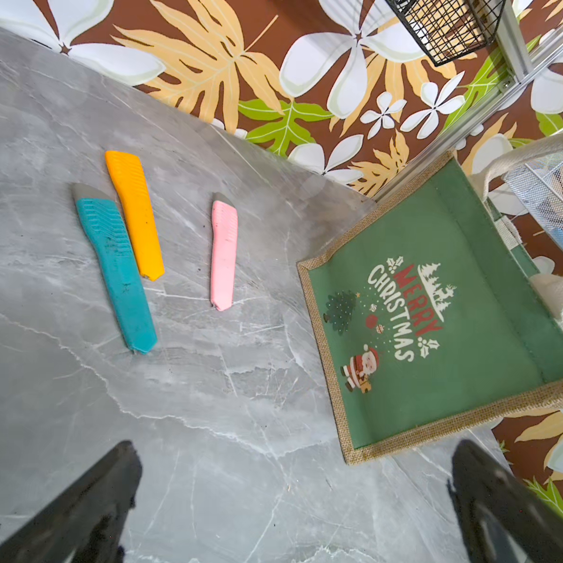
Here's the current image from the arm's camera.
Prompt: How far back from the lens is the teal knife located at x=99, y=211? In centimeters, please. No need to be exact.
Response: 29

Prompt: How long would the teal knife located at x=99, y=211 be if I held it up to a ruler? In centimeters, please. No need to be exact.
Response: 16

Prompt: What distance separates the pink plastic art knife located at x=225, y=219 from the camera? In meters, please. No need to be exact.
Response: 0.39

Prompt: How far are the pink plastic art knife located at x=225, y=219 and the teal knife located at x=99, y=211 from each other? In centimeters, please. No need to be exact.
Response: 14

